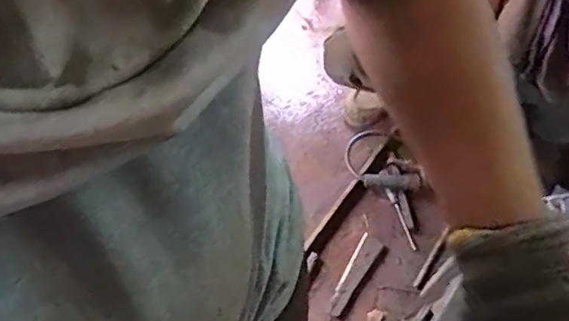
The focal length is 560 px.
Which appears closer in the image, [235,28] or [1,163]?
[1,163]

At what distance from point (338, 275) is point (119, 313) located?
106.1 centimetres

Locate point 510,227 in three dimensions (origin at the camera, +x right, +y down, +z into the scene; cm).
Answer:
(13.4, 4.0, 34.3)

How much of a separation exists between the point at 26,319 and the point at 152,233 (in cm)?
6.6

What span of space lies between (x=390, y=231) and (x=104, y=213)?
1167 mm

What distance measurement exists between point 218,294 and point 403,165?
111.7 cm

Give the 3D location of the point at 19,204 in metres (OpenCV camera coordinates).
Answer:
(-0.084, 0.014, 0.174)

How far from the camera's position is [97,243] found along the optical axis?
24.2cm

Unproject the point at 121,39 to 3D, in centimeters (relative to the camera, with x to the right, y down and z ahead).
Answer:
(-5.6, -4.1, 18.8)

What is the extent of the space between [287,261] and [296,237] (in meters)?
0.024

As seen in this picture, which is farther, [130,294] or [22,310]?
[130,294]

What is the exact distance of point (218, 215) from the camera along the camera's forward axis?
29.6 centimetres

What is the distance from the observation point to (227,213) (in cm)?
30.3

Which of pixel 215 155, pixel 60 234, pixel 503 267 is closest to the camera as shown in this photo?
pixel 60 234

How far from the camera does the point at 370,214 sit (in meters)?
1.368

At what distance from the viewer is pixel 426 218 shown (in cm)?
134.5

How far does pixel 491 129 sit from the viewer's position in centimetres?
36.8

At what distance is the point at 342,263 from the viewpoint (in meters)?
1.316

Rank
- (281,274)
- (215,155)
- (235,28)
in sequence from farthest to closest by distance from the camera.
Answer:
(281,274)
(215,155)
(235,28)

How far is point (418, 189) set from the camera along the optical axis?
1.371 m

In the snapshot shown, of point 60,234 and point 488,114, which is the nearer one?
point 60,234

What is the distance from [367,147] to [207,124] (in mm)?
1185

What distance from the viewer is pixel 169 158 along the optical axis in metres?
0.245
